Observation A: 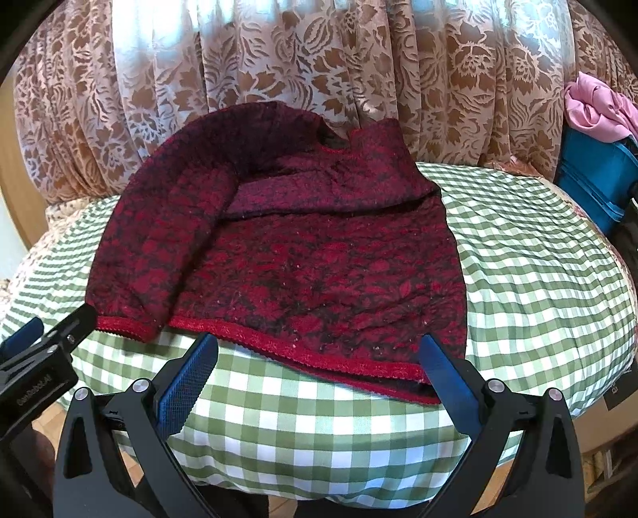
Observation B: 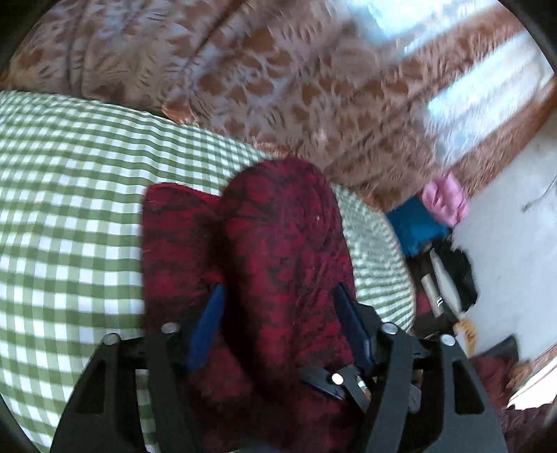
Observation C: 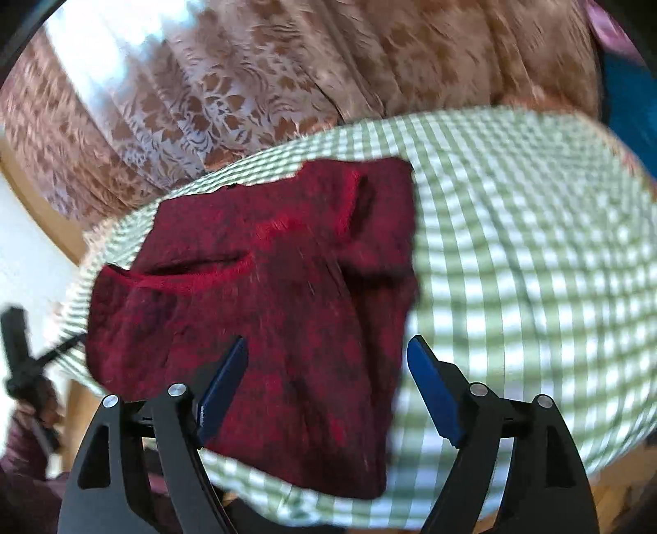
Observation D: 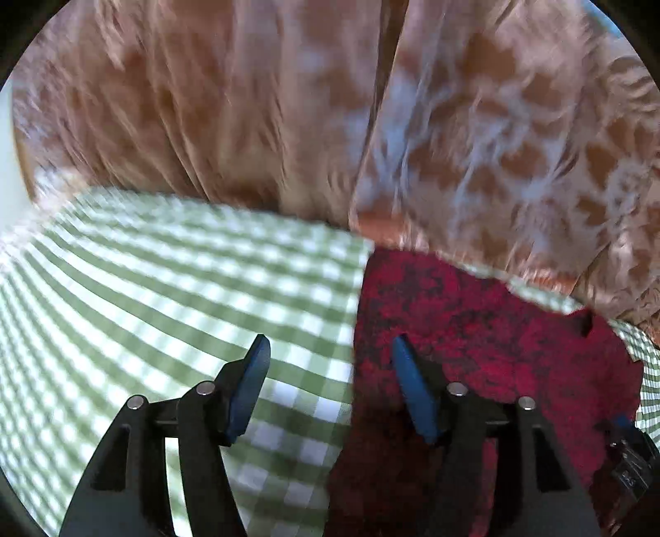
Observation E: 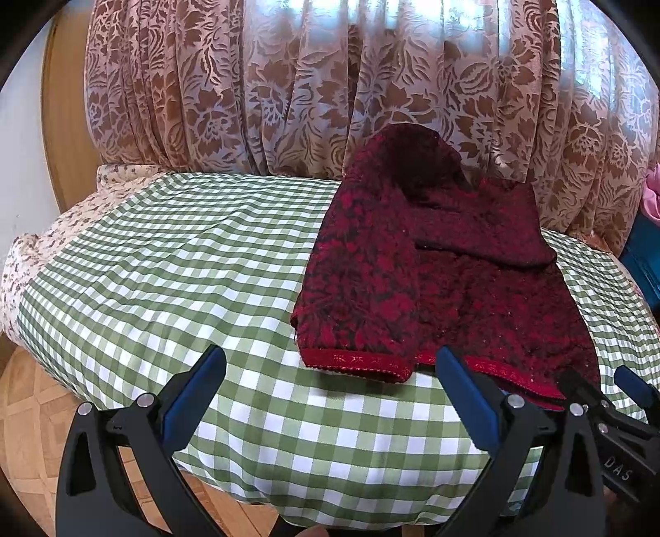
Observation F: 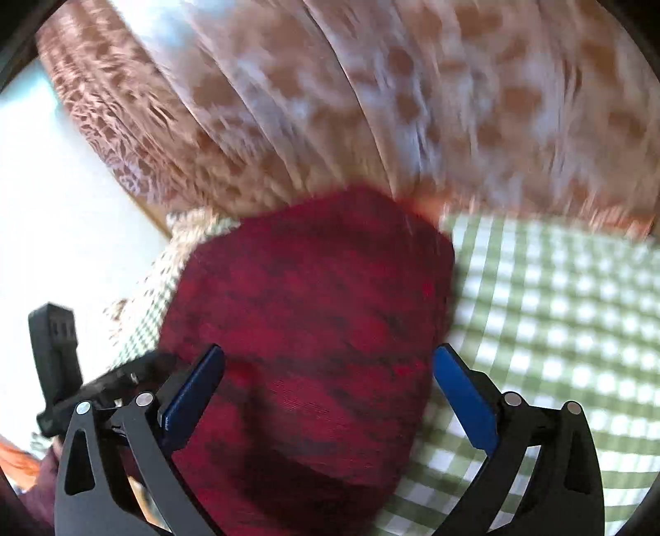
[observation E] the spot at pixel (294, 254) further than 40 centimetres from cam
nope
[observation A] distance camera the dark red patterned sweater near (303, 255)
27.9 centimetres
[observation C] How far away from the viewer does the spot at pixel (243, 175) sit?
46.5 centimetres
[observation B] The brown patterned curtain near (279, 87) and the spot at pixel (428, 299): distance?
97.6 centimetres
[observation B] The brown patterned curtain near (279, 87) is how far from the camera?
36.4 centimetres
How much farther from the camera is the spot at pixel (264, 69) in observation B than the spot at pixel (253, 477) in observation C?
15.8 centimetres
